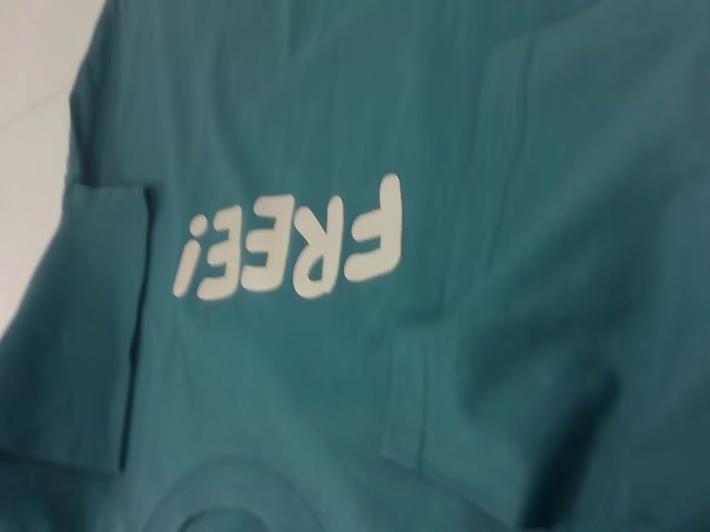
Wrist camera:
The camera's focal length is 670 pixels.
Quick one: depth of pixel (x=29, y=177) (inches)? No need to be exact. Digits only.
25

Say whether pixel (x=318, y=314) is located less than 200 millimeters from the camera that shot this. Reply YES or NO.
NO

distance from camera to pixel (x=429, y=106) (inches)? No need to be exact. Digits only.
12

